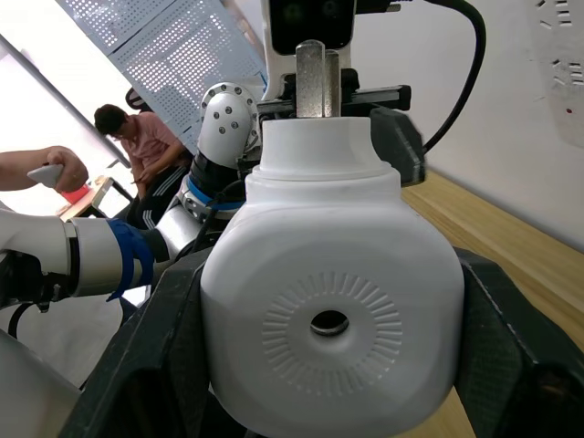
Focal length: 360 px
The point at (x=537, y=273) appears at a camera distance of 39.1 cm.
Of the point at (x=236, y=99) and the point at (x=528, y=316), the lower depth value goes to the point at (x=528, y=316).
With the point at (x=439, y=358) set to zero depth, the point at (x=91, y=293) sits at 22.7 cm.
